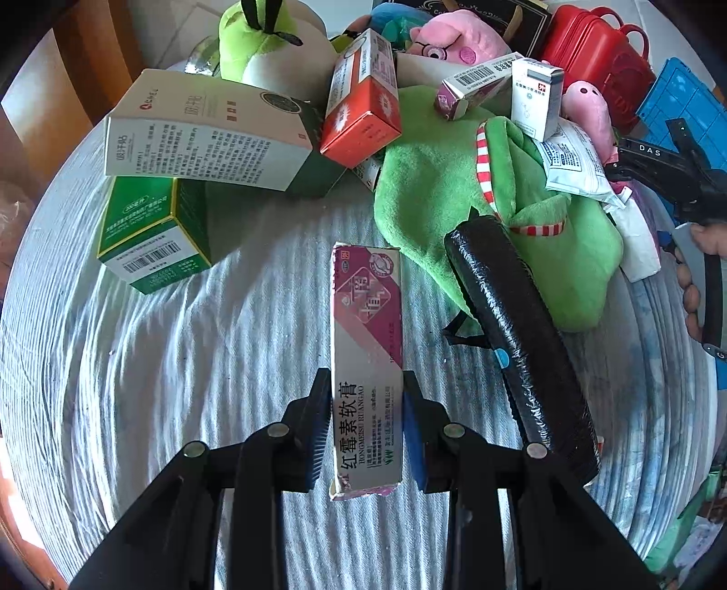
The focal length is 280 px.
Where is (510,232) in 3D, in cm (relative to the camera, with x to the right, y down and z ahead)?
(8.7, -4.5, 14.6)

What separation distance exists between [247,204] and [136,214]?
0.08 metres

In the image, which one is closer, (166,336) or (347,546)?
(347,546)

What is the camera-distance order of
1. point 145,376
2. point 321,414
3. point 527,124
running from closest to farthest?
1. point 321,414
2. point 145,376
3. point 527,124

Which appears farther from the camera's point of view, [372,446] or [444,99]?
[444,99]

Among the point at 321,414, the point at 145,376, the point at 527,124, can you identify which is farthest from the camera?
the point at 527,124

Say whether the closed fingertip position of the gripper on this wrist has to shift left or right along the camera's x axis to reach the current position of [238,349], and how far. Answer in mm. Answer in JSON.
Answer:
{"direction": "left", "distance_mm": 66}

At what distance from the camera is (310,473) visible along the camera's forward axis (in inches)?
2.65

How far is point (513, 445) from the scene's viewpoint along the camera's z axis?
0.426 feet

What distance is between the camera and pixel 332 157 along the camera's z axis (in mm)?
137

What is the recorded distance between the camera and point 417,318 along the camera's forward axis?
15.1cm

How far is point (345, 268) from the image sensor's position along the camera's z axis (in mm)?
106

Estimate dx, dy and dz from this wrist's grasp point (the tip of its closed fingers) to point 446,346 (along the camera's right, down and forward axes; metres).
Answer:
(0.046, -0.013, 0.017)

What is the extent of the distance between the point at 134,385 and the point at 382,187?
0.18 meters

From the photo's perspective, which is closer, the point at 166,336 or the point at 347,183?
the point at 166,336

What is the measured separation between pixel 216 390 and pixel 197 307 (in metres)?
0.05

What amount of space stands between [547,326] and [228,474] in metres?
0.14

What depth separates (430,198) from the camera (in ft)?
0.48

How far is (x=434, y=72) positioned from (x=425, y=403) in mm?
224

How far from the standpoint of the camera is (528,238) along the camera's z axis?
0.478 ft

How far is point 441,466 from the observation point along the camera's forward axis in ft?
0.23

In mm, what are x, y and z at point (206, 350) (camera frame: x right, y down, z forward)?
(-85, 23, 133)

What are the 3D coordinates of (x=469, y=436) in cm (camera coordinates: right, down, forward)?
(3.2, 3.9, 7.4)

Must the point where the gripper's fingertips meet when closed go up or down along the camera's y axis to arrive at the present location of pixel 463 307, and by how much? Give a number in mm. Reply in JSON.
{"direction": "up", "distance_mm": 35}

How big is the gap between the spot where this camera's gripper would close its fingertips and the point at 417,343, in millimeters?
37

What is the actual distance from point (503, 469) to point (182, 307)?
169 millimetres

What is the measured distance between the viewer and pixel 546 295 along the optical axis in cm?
13.9
